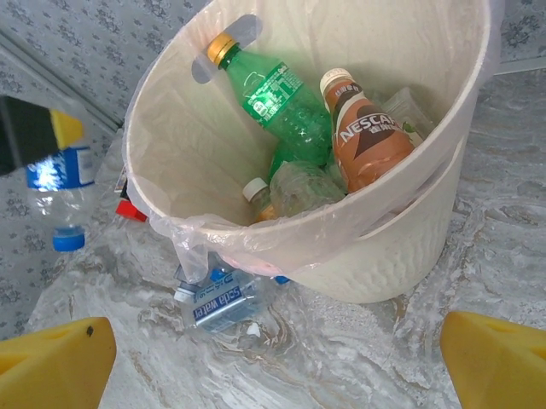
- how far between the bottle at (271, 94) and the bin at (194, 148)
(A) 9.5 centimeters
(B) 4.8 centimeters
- A
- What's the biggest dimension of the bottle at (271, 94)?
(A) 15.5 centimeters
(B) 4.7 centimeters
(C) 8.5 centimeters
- A
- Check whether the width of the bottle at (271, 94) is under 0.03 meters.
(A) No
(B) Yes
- A
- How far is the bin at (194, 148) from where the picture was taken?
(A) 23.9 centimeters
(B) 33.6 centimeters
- B
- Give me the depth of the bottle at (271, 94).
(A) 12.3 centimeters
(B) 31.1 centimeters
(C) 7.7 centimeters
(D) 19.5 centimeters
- B
